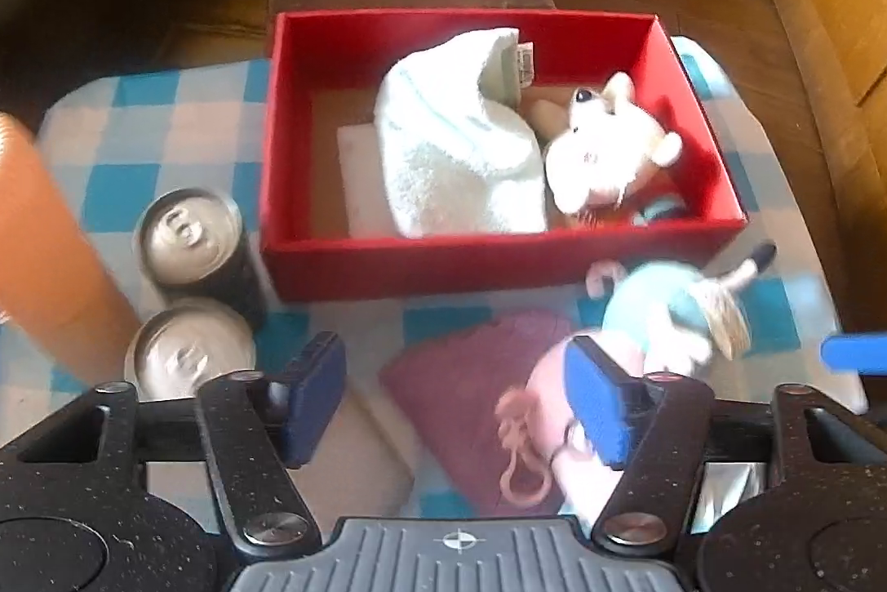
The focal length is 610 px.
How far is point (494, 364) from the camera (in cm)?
33.5
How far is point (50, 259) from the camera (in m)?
0.207
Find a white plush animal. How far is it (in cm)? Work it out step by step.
Pixel: (604, 159)
Endpoints: (549, 189), (646, 111)
Size in pixels = √((646 - 549)² + (189 - 111)²) = 124 px
Physical size ≈ 8.0 cm
Depth = focal length × physical size / size in pixels = 610 × 8.0 / 124 = 39.4 cm
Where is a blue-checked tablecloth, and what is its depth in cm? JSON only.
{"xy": [192, 98], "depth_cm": 42.7}
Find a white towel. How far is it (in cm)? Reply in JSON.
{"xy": [453, 147], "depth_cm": 40.1}
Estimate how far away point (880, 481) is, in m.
0.060
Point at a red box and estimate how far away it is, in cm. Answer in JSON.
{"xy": [502, 257], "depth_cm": 33.4}
